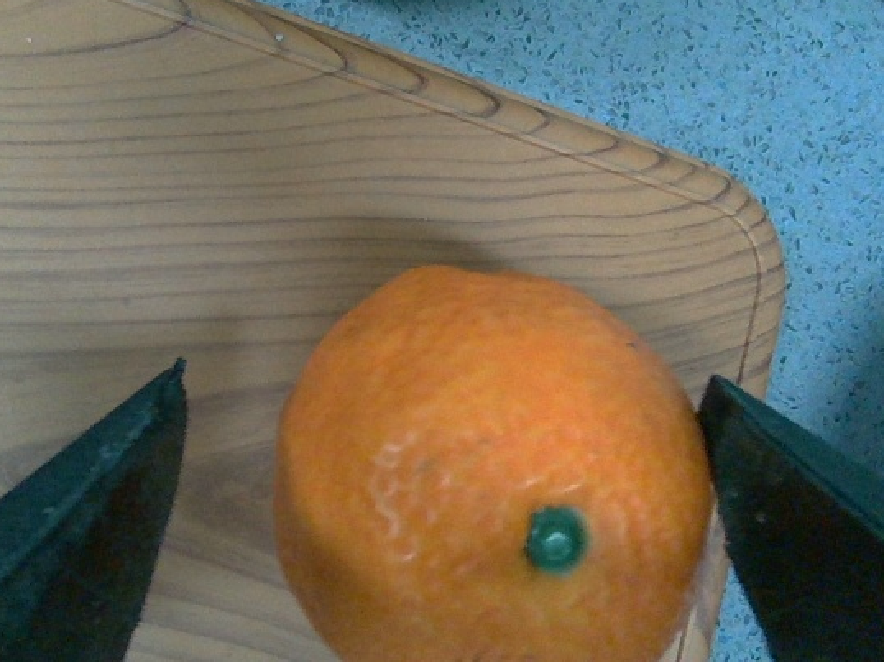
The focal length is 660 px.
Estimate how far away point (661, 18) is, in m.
0.190
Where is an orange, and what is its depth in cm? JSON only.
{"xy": [490, 465], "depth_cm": 8.1}
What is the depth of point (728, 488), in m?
0.091
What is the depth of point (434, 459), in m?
0.082
